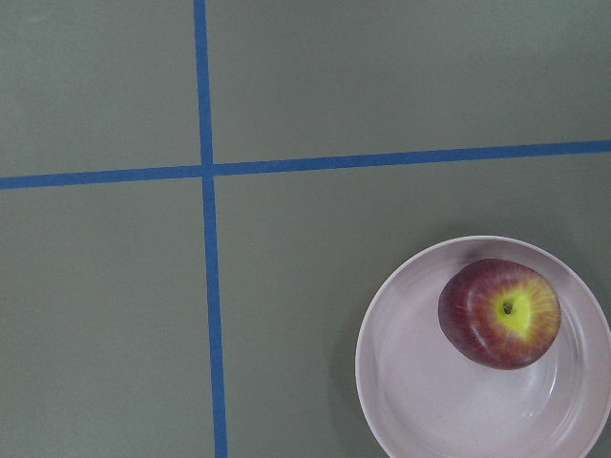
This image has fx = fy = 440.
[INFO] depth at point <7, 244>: 377 millimeters
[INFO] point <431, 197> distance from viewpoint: 375 millimeters
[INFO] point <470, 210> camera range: 374 millimeters
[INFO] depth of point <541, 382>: 358 millimeters
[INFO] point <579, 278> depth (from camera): 343 millimeters
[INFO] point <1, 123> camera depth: 384 millimeters
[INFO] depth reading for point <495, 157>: 376 millimeters
